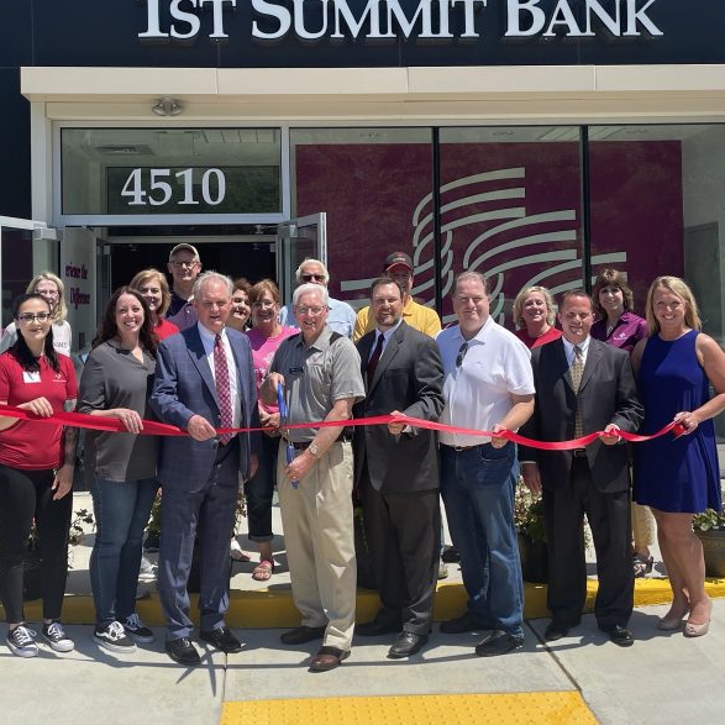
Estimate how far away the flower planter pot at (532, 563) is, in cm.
569.9
